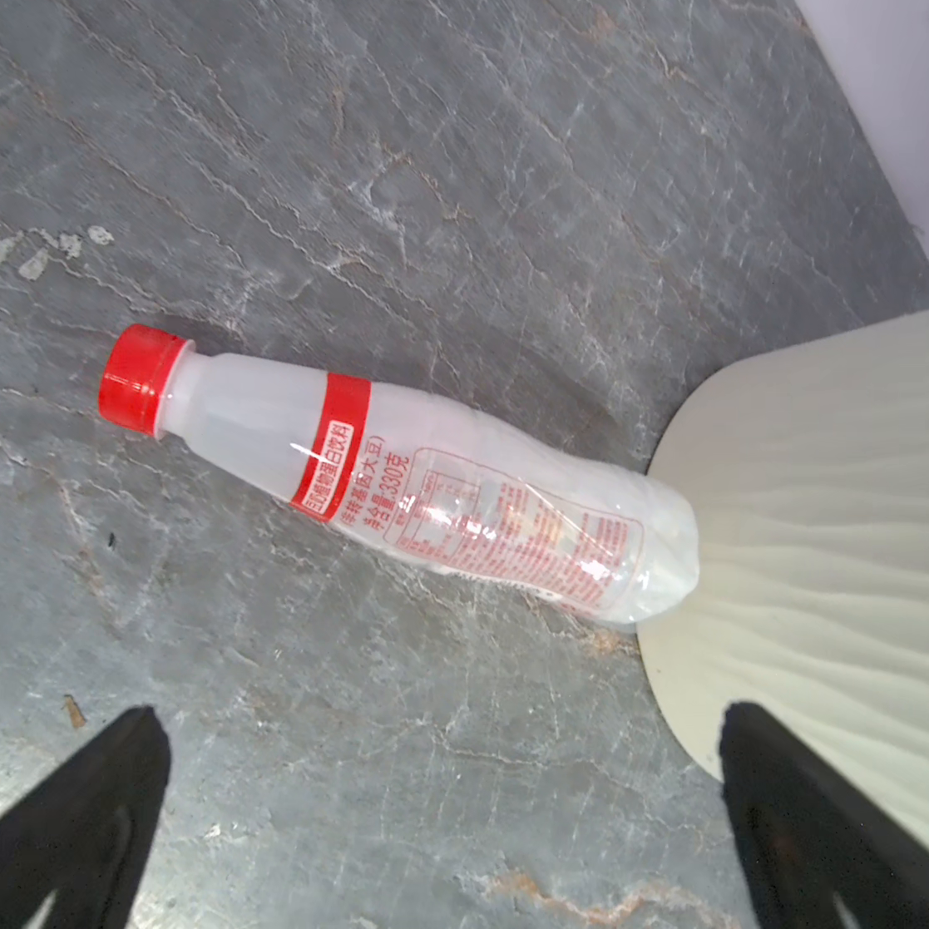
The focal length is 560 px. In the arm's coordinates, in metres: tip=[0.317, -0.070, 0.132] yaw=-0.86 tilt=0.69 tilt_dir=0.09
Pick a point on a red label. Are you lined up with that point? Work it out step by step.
Red label: at (345, 411)
Spot straight below the gripper: (278, 599)
Offset right in the picture ≈ 0.010 m
Offset up in the picture ≈ 0.060 m
Picture right, in the arm's axes = (cos(yaw), sin(yaw)) = (cos(-0.86), sin(-0.86)) = (0.652, -0.758)
Picture up, in the arm's axes = (-sin(yaw), cos(yaw)) = (0.758, 0.652)
Move = offset right × picture right + offset up × picture up = 0.010 × (0.652, -0.758) + 0.060 × (0.758, 0.652) = (0.052, 0.032) m
New position = tip + move = (0.317, -0.070) + (0.052, 0.032) = (0.369, -0.038) m
Length of the move = √(0.052² + 0.032²) = 0.061 m
Lined up (within 0.02 m)? 0.061 ≥ 0.02, so no
